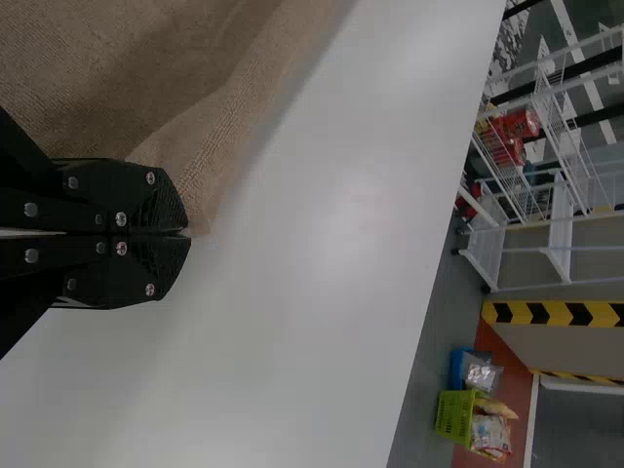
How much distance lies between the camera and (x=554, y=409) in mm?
2831

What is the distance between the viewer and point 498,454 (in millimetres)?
1686

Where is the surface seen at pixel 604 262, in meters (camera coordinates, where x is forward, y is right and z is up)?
(1.897, 1.434, -0.155)

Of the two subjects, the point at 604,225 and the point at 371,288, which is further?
the point at 604,225

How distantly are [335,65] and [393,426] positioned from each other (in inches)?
16.10

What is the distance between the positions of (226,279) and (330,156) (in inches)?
7.04

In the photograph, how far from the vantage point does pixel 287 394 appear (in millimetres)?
332

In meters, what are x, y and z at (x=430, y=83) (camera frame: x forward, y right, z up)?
(0.582, 0.174, 0.227)

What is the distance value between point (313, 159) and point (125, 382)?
25.6 cm

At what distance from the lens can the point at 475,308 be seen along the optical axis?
2.231 m

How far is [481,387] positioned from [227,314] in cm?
197.5

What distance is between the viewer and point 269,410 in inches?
12.53

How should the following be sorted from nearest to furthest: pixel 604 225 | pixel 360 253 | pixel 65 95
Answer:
pixel 65 95
pixel 360 253
pixel 604 225

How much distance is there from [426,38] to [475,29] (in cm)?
20.9

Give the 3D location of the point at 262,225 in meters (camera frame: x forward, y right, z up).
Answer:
(0.339, -0.047, 0.005)

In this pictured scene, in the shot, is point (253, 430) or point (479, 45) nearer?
point (253, 430)

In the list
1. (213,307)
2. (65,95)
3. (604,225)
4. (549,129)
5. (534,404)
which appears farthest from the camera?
(534,404)

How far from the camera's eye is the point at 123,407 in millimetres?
248

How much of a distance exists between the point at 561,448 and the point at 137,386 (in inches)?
138.76

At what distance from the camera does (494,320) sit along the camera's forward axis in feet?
7.324

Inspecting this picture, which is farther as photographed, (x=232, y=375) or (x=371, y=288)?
(x=371, y=288)

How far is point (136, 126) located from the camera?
27.2 cm

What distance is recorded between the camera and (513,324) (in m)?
2.175
